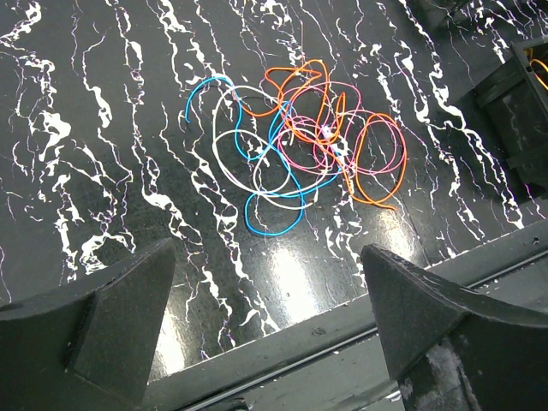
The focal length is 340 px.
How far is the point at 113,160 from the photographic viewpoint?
14.36 inches

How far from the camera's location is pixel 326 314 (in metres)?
0.362

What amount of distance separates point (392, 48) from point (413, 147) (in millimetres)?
144

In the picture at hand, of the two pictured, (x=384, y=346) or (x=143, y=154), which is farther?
(x=143, y=154)

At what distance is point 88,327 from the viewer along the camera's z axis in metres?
0.078

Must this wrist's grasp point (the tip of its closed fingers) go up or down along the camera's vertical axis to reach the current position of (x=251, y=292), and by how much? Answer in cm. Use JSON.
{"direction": "down", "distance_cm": 7.0}

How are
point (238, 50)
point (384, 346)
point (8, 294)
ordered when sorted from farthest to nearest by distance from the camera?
point (238, 50)
point (8, 294)
point (384, 346)

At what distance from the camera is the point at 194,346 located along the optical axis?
336mm

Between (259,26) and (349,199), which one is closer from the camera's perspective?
(349,199)

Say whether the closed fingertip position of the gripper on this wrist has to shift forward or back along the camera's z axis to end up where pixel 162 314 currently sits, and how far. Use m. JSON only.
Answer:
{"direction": "back", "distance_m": 0.018}

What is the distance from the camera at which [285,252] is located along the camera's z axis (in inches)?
14.51

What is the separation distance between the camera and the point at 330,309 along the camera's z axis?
0.363 metres

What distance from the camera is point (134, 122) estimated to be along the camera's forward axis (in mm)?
377

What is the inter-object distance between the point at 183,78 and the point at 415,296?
38.0 cm

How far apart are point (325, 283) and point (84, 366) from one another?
311 mm

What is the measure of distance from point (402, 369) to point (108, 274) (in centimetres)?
9.7

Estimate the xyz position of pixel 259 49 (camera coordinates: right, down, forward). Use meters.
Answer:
(-0.019, -0.201, 0.419)

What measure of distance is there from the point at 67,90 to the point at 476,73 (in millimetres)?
524

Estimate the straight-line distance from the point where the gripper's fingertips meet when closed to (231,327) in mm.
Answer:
225

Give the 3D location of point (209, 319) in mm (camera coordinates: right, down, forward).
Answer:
(-68, 115, 343)

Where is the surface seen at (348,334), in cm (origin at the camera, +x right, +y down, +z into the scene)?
(8.0, 13.8, 36.6)

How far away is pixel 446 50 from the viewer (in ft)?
1.504

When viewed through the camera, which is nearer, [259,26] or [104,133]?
[104,133]

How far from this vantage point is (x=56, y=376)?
0.067 metres

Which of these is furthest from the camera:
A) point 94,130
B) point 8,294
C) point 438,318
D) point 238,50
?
point 238,50

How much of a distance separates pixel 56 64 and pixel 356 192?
0.378 meters

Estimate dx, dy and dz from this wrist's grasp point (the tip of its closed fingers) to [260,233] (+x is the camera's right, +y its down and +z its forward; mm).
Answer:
(-13, 7, 204)
